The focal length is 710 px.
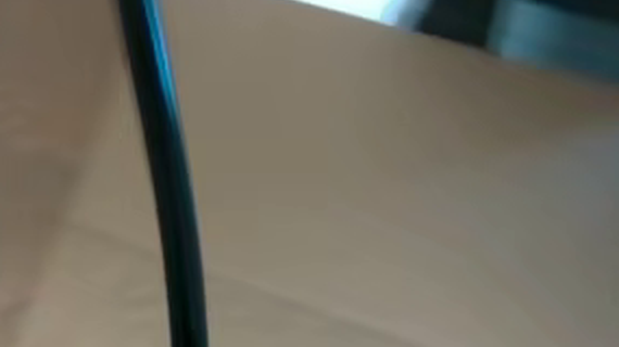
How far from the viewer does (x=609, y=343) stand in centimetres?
94.8

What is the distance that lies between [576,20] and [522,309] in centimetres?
37.4

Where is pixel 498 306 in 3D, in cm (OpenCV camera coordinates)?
(23.8, 17.3, 95.7)

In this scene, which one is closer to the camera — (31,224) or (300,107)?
(31,224)

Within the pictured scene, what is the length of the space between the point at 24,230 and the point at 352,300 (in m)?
0.44

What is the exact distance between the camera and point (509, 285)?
961 millimetres

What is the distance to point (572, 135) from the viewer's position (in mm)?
992

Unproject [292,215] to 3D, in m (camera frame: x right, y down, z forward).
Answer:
(-0.027, 0.058, 0.977)

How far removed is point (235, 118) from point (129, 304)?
0.990 ft

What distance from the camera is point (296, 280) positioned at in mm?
964

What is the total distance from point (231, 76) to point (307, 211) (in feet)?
0.72

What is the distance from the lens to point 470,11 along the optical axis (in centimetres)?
96.1

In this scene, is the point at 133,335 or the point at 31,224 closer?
the point at 31,224

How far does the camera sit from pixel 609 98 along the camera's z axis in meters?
1.00

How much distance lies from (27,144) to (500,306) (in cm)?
62.9

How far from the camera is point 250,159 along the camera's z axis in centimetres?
99.0

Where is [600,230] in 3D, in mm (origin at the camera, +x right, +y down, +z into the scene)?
(366, 74, 971)

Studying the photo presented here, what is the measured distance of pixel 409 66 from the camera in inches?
39.67

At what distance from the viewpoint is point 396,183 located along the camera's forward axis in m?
0.98

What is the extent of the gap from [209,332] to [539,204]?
1.531 ft

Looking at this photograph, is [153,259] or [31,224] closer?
[31,224]
